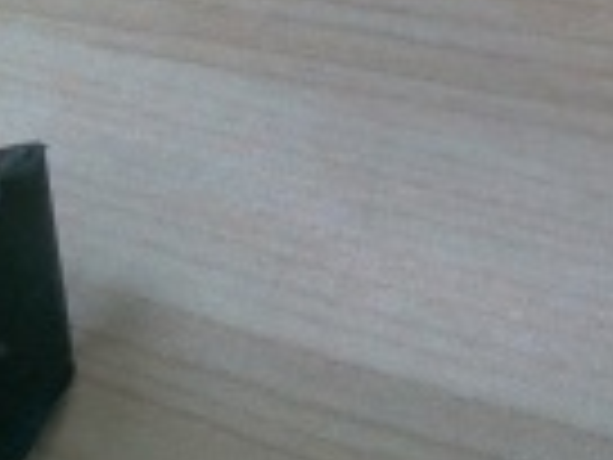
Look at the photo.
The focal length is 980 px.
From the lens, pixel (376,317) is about 3.9 in away.
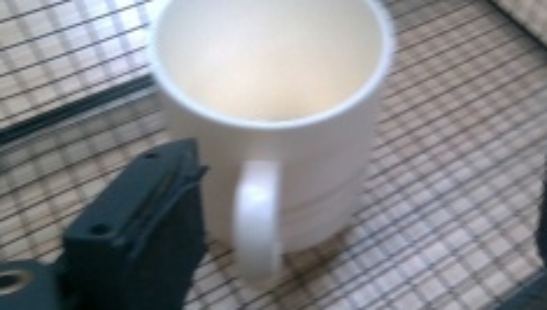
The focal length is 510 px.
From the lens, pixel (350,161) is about 6.8 in away.
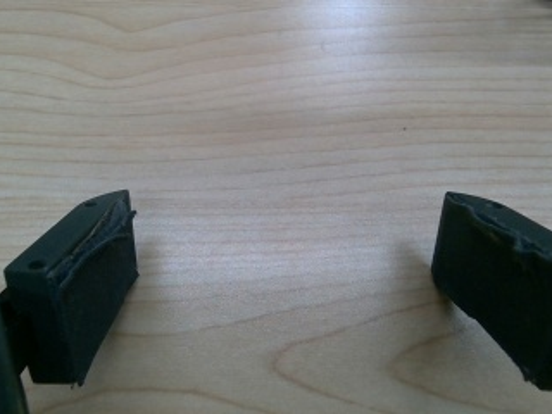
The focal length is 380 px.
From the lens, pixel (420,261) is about 4.3 in away.
